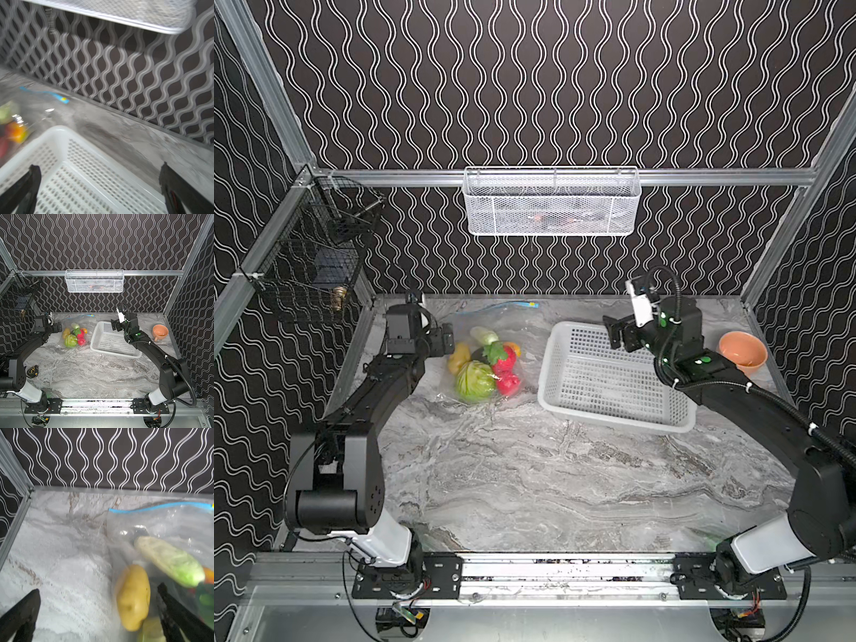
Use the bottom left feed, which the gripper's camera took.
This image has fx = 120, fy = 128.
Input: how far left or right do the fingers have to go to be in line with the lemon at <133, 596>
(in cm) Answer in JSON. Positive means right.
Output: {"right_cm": 5.4}
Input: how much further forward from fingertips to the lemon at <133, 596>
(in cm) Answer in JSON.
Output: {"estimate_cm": 5.5}
